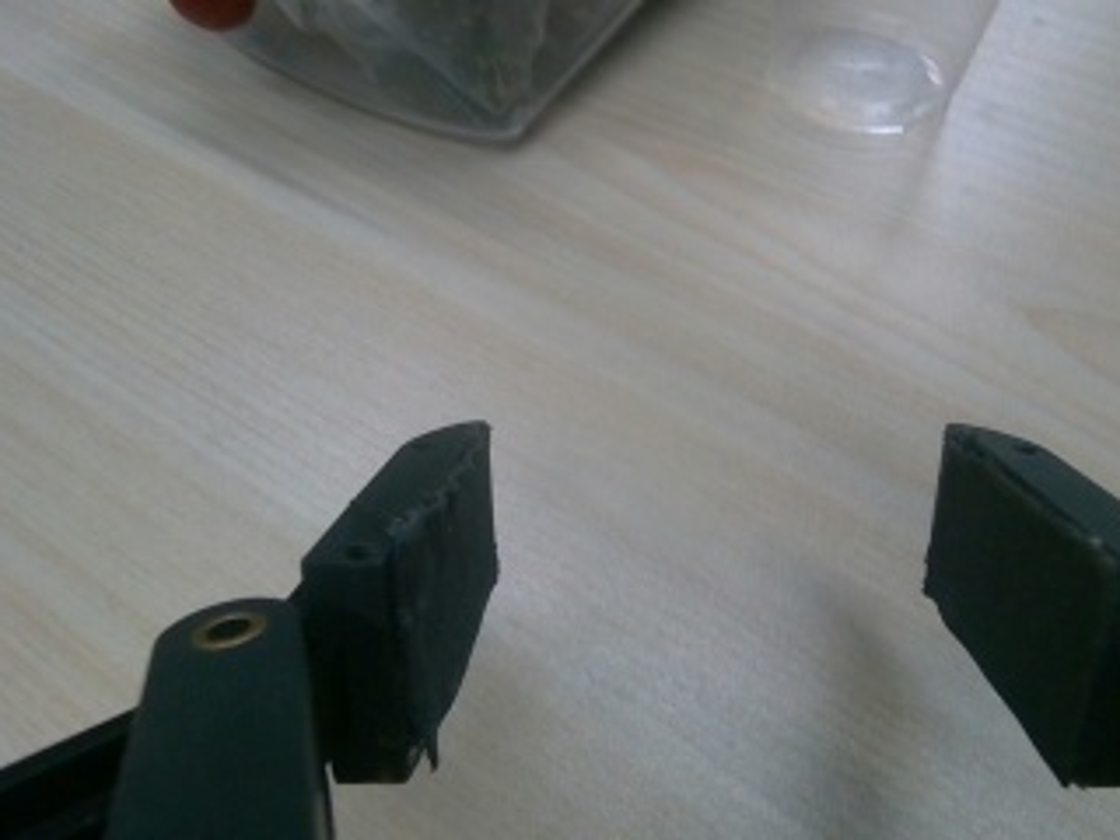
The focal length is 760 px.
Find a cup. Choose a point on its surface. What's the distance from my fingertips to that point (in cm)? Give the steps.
Where the fingertips would meet: pixel (703, 463), depth ≈ 11.2 cm
Cup: pixel (873, 57), depth ≈ 17.6 cm
Forward = object depth − fingertip depth = 17.6 − 11.2 = 6.4 cm
Right of the fingertips ≈ 4.5 cm
Down from the fingertips ≈ -9.0 cm
Distance = √(forward² + right² + down²) = √(6.4² + 4.5² + (-9.0)²) = 11.9 cm
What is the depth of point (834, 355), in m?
0.15
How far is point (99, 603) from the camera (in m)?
0.12
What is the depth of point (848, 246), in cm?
16.5
